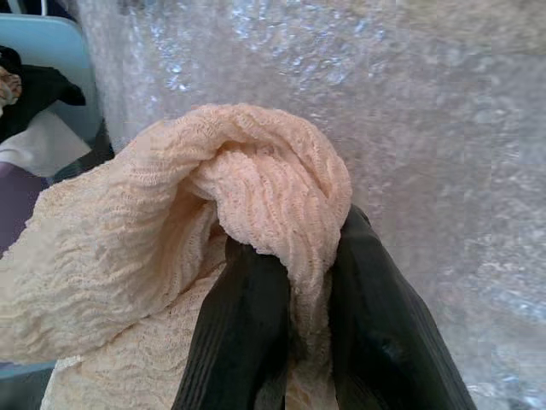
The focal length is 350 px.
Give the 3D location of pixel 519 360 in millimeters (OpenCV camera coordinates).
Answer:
(128, 84, 180)

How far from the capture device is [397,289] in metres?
0.059

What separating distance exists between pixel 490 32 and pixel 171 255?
13.4cm

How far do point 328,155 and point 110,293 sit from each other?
60 millimetres

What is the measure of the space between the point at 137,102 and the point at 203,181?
0.214 m

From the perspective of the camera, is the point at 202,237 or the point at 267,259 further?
the point at 202,237

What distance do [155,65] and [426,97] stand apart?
16.8 cm

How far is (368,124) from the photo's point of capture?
16.5 cm

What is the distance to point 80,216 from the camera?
0.245 feet

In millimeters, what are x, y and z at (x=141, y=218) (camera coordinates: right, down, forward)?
(-28, 4, 72)

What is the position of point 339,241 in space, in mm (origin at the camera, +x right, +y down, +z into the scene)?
(13, 8, 67)

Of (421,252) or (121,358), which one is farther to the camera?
(421,252)

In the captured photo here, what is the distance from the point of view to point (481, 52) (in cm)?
12.9

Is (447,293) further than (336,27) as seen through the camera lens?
Yes

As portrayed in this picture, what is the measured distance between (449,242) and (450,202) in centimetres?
2.3

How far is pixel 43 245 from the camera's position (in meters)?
0.081

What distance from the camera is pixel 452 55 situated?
0.438ft

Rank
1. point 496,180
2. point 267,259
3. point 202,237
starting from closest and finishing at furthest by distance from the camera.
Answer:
1. point 267,259
2. point 202,237
3. point 496,180

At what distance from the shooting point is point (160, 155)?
6.8 cm

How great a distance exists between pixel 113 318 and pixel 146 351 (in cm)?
1.3

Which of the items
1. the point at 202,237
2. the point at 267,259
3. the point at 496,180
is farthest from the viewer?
the point at 496,180

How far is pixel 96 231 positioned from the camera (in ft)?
0.241

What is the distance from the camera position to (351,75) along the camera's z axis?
0.519 feet
